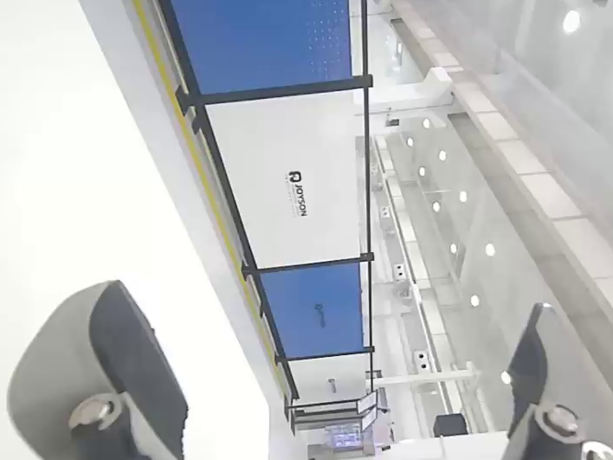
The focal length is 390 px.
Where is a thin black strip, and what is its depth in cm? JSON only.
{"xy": [353, 82], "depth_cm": 197.0}
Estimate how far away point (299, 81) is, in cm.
217.9
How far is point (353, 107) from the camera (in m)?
2.182
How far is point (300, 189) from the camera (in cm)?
250.9
